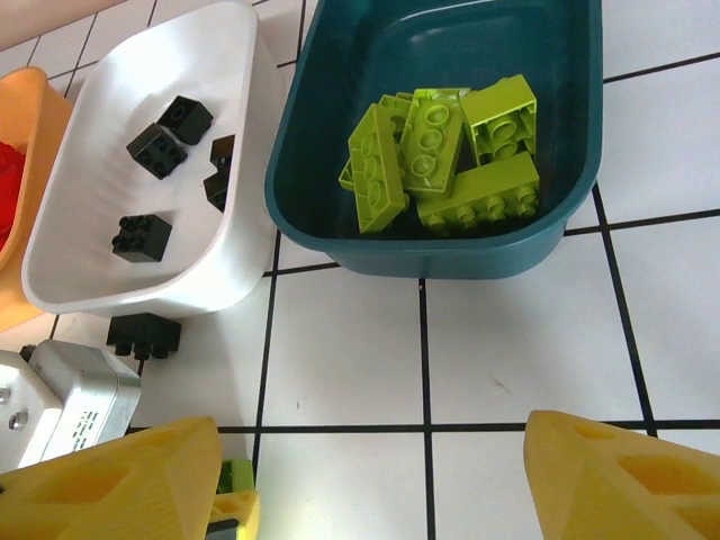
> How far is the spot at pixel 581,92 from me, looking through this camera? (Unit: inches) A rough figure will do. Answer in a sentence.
The range from the camera to the spot at pixel 581,92 is 8 inches.
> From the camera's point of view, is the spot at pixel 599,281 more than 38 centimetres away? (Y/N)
N.
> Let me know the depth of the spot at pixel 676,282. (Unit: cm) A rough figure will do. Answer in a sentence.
The spot at pixel 676,282 has a depth from the camera of 21 centimetres.
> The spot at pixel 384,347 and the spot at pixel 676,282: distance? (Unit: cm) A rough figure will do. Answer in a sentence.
The distance from the spot at pixel 384,347 to the spot at pixel 676,282 is 15 centimetres.
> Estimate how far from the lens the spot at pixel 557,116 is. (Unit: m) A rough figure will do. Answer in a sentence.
Looking through the camera, the spot at pixel 557,116 is about 0.26 metres away.
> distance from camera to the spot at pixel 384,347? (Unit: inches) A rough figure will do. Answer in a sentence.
The z-distance from the camera to the spot at pixel 384,347 is 10 inches.
